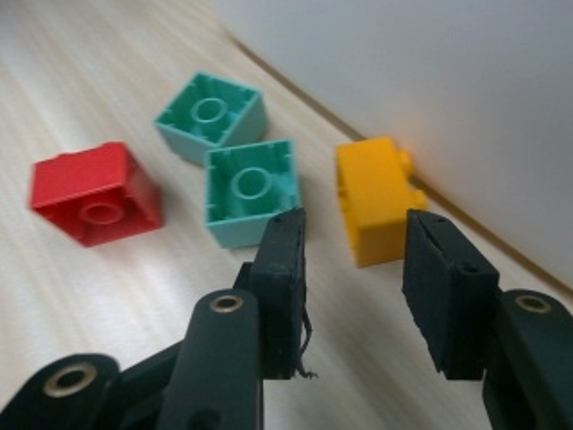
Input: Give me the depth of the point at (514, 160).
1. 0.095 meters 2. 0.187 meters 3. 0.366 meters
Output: 1
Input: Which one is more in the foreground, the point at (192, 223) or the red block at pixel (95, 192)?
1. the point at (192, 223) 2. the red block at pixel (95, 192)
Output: 2
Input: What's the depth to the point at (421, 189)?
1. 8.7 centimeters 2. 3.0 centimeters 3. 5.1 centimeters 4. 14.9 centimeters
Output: 4
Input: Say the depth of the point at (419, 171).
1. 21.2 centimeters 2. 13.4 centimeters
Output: 2
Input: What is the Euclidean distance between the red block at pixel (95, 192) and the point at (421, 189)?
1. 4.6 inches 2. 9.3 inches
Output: 1
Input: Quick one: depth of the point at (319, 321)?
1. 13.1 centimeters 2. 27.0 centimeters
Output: 1
